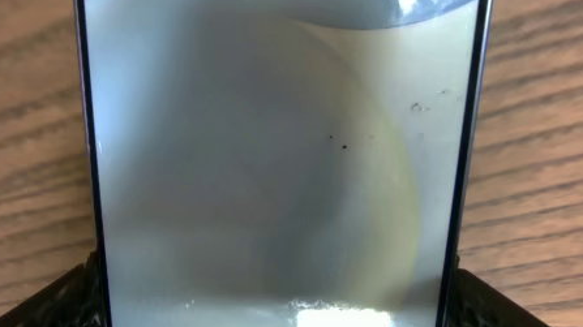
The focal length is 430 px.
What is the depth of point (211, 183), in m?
0.085
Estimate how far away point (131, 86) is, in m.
0.081
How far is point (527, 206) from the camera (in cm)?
11.3
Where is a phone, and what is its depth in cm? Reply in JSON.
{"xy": [284, 18], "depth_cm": 7.5}
